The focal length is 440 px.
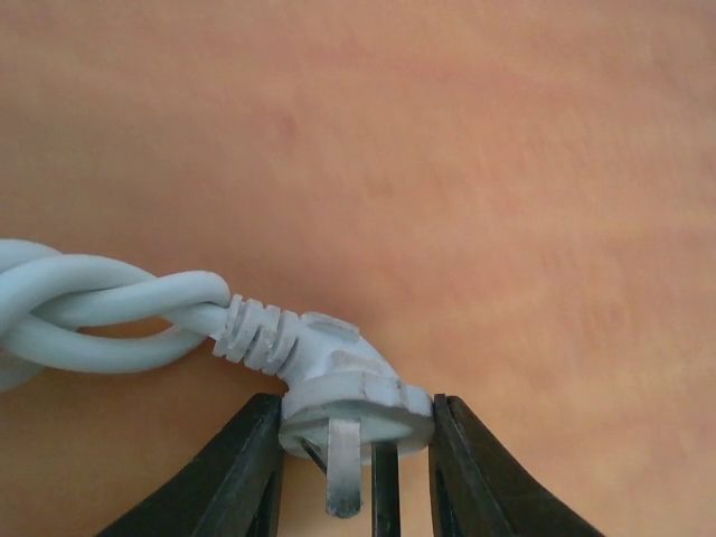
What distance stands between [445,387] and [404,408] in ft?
0.14

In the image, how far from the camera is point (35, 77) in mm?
94

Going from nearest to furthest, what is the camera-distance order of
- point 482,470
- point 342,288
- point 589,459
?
point 482,470
point 342,288
point 589,459

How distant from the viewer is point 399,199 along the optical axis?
0.12 metres

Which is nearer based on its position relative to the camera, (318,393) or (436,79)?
(318,393)

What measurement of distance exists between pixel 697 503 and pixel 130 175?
20.2 cm

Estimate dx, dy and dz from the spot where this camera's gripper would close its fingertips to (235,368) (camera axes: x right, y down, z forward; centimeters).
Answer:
(-2.7, -1.1, 0.3)

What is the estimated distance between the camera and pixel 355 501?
6.9 centimetres

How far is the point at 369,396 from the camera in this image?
0.253 ft

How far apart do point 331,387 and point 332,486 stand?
16 mm

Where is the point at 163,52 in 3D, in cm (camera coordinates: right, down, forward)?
(-4.7, -5.2, 10.7)

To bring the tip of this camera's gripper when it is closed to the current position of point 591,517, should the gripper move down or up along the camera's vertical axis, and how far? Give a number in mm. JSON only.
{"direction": "down", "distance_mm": 42}

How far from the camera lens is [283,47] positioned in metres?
0.12

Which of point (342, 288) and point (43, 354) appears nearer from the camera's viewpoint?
point (43, 354)

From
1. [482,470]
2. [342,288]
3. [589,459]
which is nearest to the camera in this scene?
[482,470]

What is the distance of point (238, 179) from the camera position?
108 millimetres

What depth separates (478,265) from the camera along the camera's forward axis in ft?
0.43

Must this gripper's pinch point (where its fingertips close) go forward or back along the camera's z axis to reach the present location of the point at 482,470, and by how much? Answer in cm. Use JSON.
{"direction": "back", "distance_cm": 3.5}

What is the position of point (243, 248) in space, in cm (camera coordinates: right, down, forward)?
(-2.7, -0.4, 10.5)

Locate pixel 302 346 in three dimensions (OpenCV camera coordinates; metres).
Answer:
(-0.010, 0.016, 0.087)

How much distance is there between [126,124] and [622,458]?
17.2 centimetres

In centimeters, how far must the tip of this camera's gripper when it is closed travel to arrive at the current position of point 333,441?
2.2

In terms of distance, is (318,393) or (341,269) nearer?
(318,393)

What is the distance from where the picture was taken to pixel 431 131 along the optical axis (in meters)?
0.14

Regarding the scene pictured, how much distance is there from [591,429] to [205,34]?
16.0cm

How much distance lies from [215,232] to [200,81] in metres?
0.04

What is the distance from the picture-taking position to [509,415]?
0.411 feet
